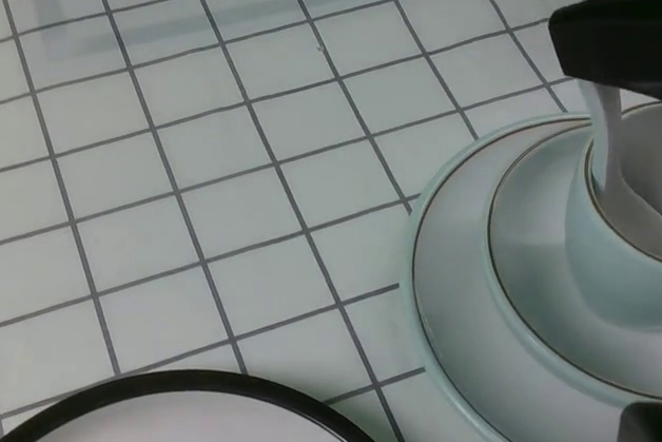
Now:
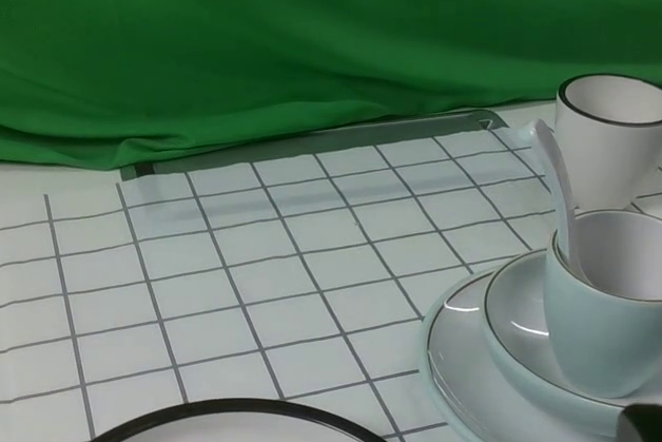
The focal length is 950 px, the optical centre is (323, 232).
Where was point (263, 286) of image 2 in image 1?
[202, 158]
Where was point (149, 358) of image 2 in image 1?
[60, 283]
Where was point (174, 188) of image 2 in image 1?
out of view
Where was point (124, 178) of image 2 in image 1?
out of view
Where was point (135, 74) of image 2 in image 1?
out of view
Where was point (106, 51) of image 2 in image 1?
out of view
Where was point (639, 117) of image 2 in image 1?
out of view
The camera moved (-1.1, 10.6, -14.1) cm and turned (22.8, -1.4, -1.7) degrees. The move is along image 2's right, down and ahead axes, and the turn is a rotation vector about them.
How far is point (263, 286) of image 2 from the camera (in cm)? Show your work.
Same point in image 1: (202, 158)
Lens distortion: small
Corrected for the turn = (202, 158) rotated by (-22.8, 1.4, 1.7) degrees = (217, 543)
Disparity in y = 543 - 286 = 257 px
Pixels from centre = 543 - 232 = 311 px
Depth = (focal length × move down - pixels from centre × move ahead) / disparity = (950 × 10.6 - 311 × (-14.1)) / 257 = (10070 - (-4385.1)) / 257 = 14455.1 / 257 = 56.2 cm
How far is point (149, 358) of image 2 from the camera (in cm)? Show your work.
Same point in image 1: (60, 283)
Lens distortion: small
Corrected for the turn = (60, 283) rotated by (-22.8, 1.4, 1.7) degrees = (51, 682)
Disparity in y = 682 - 358 = 324 px
Pixels from centre = 682 - 232 = 450 px
Depth = (focal length × move down - pixels from centre × move ahead) / disparity = (950 × 10.6 - 450 × (-14.1)) / 324 = (10070 - (-6345)) / 324 = 16415 / 324 = 50.7 cm
